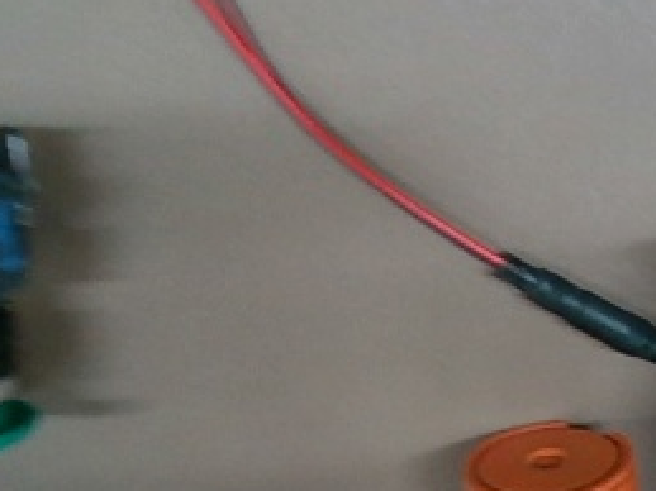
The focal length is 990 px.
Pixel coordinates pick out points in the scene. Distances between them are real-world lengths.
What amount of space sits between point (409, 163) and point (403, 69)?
0.023 m

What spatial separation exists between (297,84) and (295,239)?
3.9 cm

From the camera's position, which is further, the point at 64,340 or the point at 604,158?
the point at 64,340

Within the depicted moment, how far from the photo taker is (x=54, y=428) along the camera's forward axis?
28.0 cm

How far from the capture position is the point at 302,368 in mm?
270

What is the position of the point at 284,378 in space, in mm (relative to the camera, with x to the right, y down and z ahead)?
(-11, 37, 271)

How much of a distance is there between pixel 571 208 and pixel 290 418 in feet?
0.315

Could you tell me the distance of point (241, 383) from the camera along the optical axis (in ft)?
0.894

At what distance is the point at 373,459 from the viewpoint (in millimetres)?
275

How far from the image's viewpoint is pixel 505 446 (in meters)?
0.260

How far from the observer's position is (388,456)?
27.5 cm

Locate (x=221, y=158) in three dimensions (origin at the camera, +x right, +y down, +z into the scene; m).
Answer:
(-0.026, -0.021, 0.259)

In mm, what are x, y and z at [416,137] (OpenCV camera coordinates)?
(23, -27, 253)

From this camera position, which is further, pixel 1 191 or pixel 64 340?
pixel 64 340

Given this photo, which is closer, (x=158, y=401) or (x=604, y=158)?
(x=604, y=158)

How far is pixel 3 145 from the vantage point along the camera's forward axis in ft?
0.830

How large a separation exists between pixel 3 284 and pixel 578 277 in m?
0.144

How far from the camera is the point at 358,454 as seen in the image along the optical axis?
0.903 feet

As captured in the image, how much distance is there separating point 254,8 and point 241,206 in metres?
0.048

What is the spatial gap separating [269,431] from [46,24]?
11.7 cm

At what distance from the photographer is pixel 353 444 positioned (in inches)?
10.81
